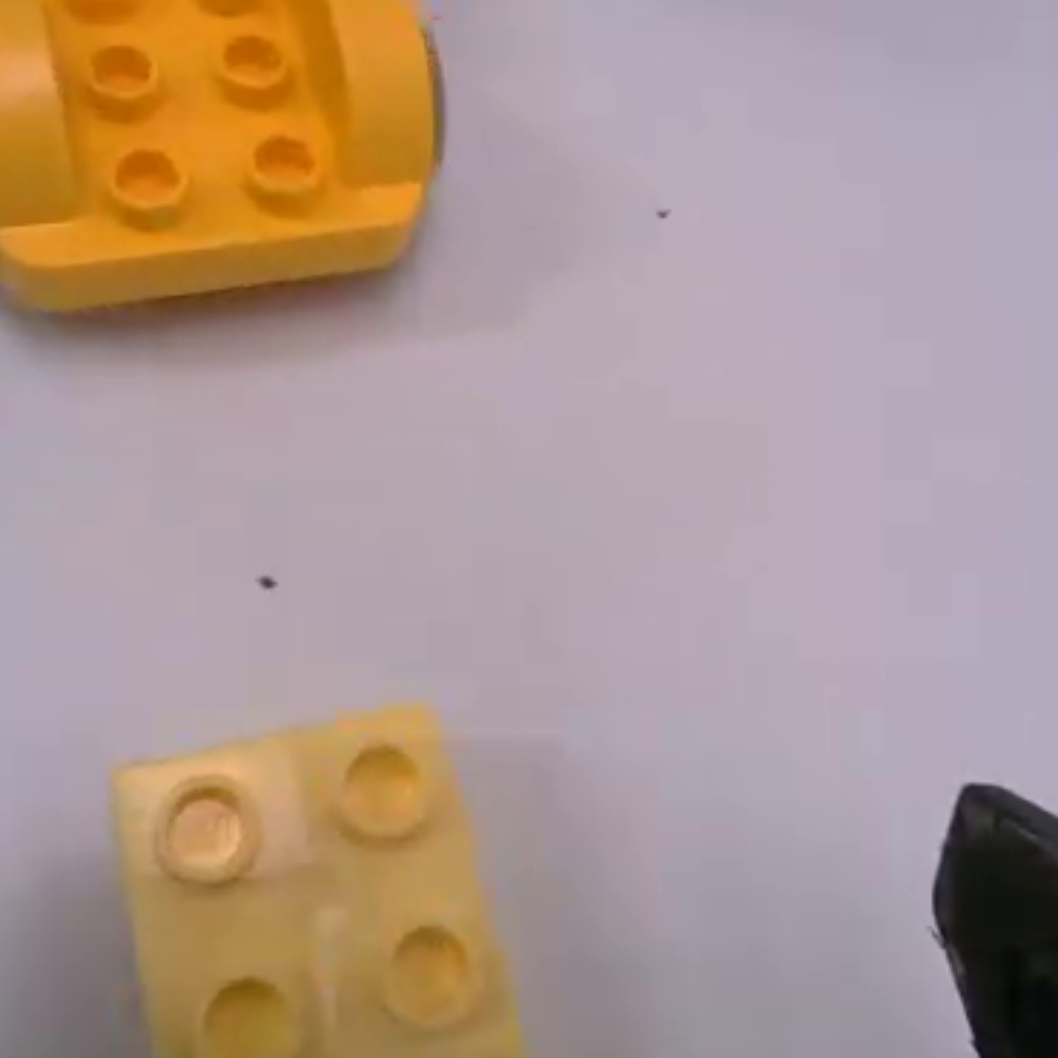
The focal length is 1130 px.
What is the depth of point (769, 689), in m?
0.141
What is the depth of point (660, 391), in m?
0.158
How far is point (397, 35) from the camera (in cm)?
13.5
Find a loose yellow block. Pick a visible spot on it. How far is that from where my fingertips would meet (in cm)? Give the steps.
Where the fingertips would meet: at (393, 858), depth: about 9.5 cm
Loose yellow block: at (328, 921), depth: about 10.0 cm
Forward = object depth - fingertip depth = 10.0 - 9.5 = 0.5 cm
Right of the fingertips: about -0.6 cm
Down from the fingertips: about 0.7 cm
Straight-line distance = sqrt(forward^2 + right^2 + down^2) = sqrt(0.5^2 + (-0.6)^2 + 0.7^2) = 1.0 cm
